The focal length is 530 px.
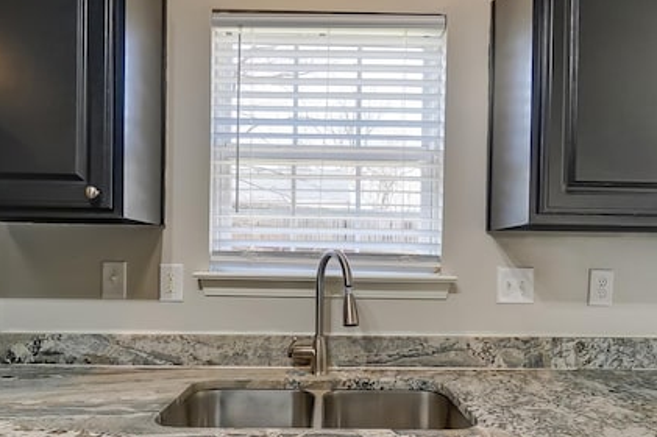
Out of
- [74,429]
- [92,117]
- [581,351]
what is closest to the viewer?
[74,429]

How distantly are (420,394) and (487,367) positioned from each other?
0.27 m

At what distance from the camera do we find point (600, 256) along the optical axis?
1708mm

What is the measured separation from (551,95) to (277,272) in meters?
0.94

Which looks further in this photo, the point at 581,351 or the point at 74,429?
the point at 581,351

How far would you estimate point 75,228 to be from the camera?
1707 millimetres

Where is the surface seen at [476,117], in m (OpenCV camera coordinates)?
(0.48, -0.32, 1.74)

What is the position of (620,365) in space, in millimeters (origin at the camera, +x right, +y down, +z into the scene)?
(946, 479, 1665)

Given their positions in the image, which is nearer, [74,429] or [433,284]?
[74,429]

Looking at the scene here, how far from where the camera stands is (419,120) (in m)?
1.77

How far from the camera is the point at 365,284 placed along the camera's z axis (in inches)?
66.2

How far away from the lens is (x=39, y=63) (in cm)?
136

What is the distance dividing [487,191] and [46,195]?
1.29 metres

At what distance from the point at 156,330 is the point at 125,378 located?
0.68ft

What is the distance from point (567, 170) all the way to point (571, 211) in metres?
0.11

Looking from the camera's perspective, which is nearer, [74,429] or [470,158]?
[74,429]

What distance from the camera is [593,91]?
139 centimetres

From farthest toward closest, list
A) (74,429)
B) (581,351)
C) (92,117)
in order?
(581,351)
(92,117)
(74,429)

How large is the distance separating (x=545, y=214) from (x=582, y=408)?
491 millimetres

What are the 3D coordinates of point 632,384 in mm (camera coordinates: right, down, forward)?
(874, 478, 1470)

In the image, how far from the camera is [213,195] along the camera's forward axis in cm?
174

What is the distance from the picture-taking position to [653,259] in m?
1.71

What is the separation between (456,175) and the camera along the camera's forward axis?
1.73 m
